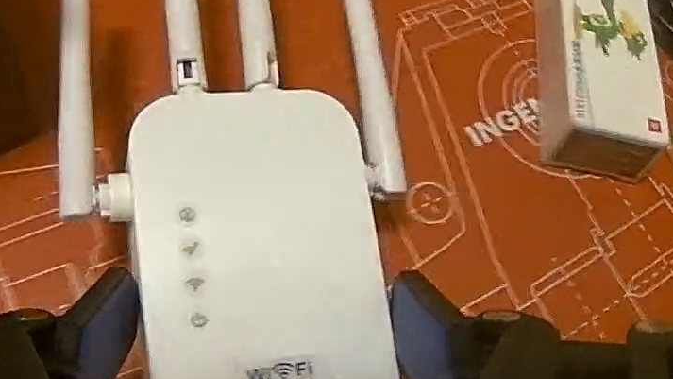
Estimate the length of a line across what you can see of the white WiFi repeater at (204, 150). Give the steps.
True span ≈ 8.7 cm
Opposite edges: (60, 174), (393, 120)
Apparent span = √((393 − 60)² + (174 − 120)²) = 337 px
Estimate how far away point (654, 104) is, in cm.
21.3
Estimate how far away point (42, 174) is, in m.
0.213
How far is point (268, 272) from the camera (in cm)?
14.4
